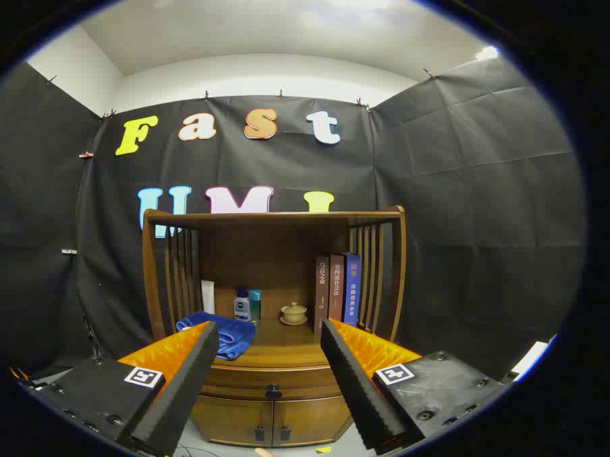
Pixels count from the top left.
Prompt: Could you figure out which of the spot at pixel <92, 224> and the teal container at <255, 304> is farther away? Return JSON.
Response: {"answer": "spot at pixel <92, 224>"}

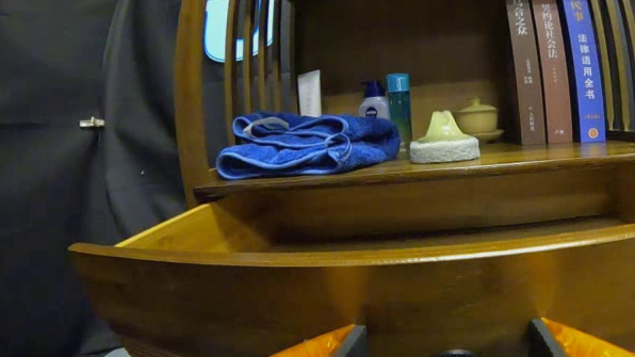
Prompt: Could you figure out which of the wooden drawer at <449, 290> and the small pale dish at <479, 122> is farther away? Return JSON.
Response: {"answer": "small pale dish"}

